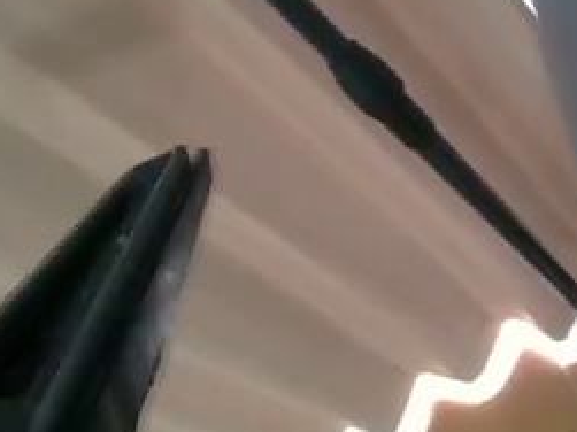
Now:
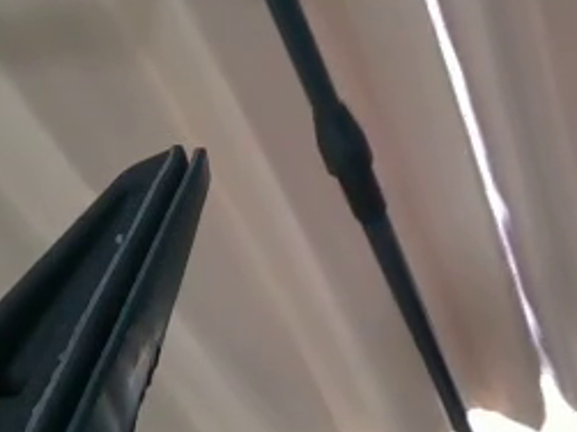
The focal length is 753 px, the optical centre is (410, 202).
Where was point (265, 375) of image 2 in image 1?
[395, 287]
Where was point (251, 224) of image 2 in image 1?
[334, 157]
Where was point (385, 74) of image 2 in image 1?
out of view
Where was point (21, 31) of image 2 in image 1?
[61, 41]
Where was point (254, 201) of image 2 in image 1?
[328, 135]
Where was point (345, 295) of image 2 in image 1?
[446, 198]
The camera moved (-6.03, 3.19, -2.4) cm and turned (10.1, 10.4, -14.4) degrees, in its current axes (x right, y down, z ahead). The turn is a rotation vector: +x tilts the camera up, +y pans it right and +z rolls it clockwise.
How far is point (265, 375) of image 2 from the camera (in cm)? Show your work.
Match in image 1: (395, 287)
Lens distortion: small
Without the rotation = (395, 287) rotated by (-10.1, -10.4, 14.4) degrees = (215, 404)
Parallax in x = 215 - 265 = -50 px
Pixels from centre = 215 - 410 = -195 px
Depth = (focal length · move right - pixels from centre · move ahead) / parallax = (753 · (-6.03) - (-195) · (-2.4)) / (-50) = (-4540.59 - 468) / (-50) = -5008.59 / (-50) = 100.2 cm
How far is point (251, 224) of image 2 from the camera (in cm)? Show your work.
Match in image 1: (334, 157)
Lens distortion: small
Without the rotation = (334, 157) rotated by (-10.1, -10.4, 14.4) degrees = (190, 254)
Parallax in x = 190 - 251 = -61 px
Pixels from centre = 190 - 410 = -220 px
Depth = (focal length · move right - pixels from centre · move ahead) / parallax = (753 · (-6.03) - (-220) · (-2.4)) / (-61) = (-4540.59 - 528) / (-61) = -5068.59 / (-61) = 83.1 cm
